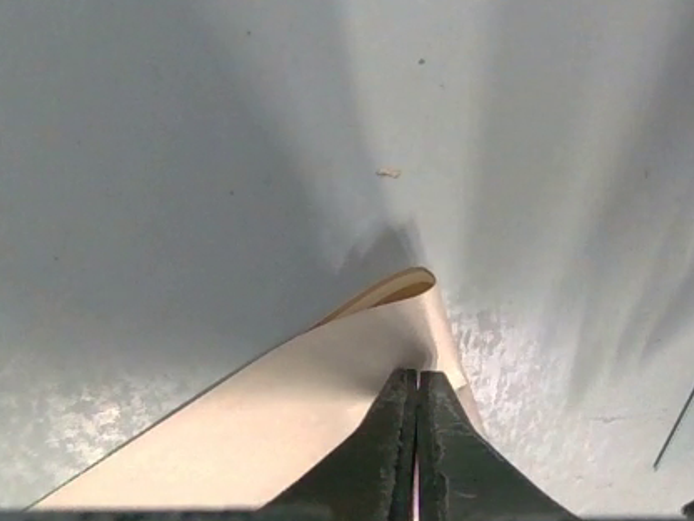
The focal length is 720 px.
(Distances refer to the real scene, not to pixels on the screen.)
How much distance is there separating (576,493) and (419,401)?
157mm

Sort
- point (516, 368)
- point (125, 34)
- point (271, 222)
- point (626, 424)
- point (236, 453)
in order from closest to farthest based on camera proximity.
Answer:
point (125, 34), point (271, 222), point (236, 453), point (516, 368), point (626, 424)

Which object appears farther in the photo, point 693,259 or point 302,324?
point 693,259

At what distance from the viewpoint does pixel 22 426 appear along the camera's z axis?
0.108 m

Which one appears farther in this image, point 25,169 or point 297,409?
point 297,409

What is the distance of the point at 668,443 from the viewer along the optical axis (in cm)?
27.5

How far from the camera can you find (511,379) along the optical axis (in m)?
0.178

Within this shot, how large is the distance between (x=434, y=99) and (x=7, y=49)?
0.059 meters

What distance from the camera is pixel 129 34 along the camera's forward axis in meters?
0.085

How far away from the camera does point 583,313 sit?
0.582 feet

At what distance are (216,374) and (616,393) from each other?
0.145m

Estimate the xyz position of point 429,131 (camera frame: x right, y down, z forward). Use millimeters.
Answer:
(14, -21, 116)

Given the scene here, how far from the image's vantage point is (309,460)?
0.497ft

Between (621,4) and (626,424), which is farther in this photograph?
(626,424)

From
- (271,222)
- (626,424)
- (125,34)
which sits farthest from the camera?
(626,424)

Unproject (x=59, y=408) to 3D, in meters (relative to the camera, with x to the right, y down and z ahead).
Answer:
(-0.042, 0.022, 0.109)

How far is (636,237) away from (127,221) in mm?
122

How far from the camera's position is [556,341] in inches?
7.01

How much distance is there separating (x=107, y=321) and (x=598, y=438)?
0.594 ft

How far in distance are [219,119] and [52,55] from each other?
21 mm

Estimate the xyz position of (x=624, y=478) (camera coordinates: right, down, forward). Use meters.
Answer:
(0.110, 0.086, 0.270)

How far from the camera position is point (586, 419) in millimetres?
216

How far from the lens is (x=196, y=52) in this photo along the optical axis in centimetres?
9.0
